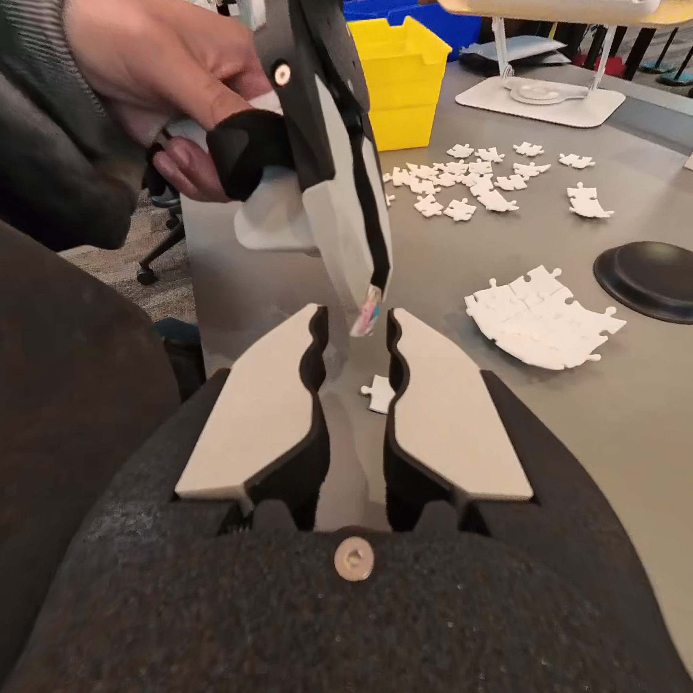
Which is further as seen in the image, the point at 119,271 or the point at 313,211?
the point at 119,271

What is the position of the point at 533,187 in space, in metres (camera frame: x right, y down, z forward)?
(0.210, -0.178, 0.346)

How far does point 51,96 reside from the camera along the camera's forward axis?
157mm

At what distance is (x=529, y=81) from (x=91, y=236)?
2.306 ft

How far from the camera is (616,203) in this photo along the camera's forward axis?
316 mm

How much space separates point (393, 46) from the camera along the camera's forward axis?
476mm

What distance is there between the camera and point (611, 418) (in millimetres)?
188

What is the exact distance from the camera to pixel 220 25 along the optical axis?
148mm

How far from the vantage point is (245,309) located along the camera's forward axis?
0.267 meters

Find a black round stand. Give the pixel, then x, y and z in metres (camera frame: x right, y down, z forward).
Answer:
(662, 282), at (0.239, -0.049, 0.232)

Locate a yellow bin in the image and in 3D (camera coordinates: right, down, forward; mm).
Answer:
(402, 83), at (65, -303, 357)

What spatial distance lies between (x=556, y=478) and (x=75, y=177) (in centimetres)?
26.3

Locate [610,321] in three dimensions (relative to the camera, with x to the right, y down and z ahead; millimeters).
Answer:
(176, -17, 206)

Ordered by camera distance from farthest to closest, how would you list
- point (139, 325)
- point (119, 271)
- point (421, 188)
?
point (119, 271), point (421, 188), point (139, 325)

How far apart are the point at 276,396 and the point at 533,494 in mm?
61

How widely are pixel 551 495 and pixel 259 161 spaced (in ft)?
0.475

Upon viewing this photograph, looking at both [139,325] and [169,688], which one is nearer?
[169,688]

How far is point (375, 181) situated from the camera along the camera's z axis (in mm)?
176

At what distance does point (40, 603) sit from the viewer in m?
0.107
